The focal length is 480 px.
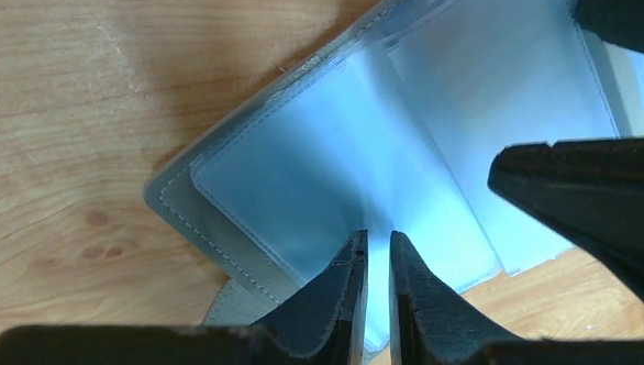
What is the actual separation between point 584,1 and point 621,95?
45 millimetres

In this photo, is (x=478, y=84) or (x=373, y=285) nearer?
(x=478, y=84)

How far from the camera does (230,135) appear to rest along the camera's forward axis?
0.130 metres

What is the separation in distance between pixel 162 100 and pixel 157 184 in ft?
0.075

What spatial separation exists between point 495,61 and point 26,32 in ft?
0.379

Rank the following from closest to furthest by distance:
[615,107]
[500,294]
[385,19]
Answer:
[385,19] < [615,107] < [500,294]

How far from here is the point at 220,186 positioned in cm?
13.4

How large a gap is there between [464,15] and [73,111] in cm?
10.2

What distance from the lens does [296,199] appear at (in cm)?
13.9

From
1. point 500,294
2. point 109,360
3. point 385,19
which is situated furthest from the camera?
point 500,294

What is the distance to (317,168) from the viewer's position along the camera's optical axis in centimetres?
13.6

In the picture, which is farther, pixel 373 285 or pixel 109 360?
pixel 373 285

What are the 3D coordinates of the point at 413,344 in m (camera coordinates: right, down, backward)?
(0.013, 0.023, -0.065)

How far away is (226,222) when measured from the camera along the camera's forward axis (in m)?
0.140

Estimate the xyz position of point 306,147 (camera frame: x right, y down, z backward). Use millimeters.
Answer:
(-4, -10, -133)

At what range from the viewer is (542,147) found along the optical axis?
0.286ft

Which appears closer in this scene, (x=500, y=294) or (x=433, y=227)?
(x=433, y=227)

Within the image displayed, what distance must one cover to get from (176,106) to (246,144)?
0.065ft

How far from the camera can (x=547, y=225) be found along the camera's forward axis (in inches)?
3.77

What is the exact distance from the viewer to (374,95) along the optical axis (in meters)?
0.130

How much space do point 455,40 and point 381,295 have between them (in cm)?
8.8

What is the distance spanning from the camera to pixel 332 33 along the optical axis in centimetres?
12.7

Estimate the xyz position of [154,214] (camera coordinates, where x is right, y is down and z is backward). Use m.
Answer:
(-0.046, 0.009, -0.138)
